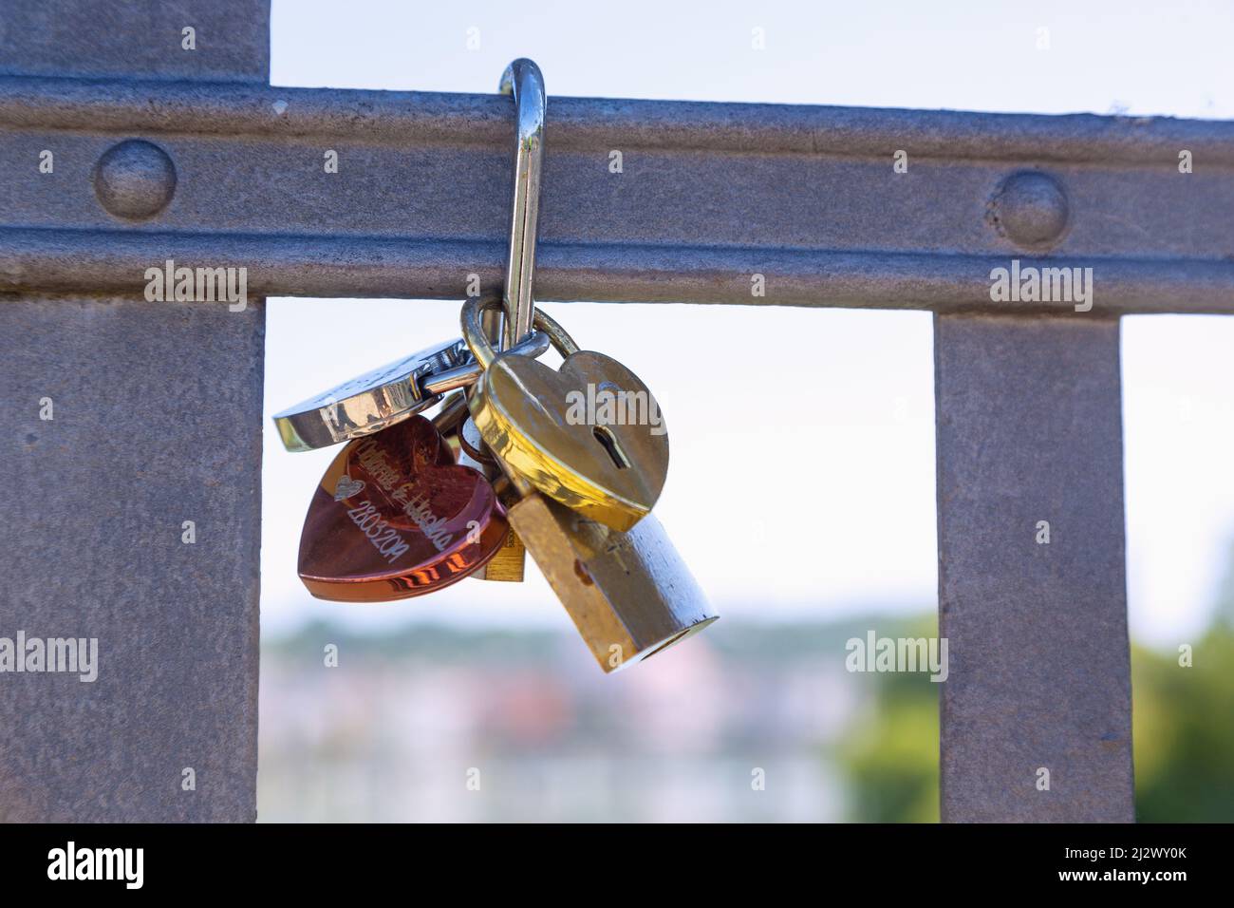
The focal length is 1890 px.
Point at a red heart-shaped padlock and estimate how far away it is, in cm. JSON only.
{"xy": [399, 518], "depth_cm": 47.9}
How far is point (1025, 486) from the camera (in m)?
0.502
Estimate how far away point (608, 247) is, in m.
0.491
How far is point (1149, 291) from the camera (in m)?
0.500
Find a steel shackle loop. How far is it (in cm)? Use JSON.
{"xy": [525, 196], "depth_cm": 47.4}
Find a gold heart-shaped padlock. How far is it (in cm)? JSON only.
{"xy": [570, 425], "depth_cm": 46.3}
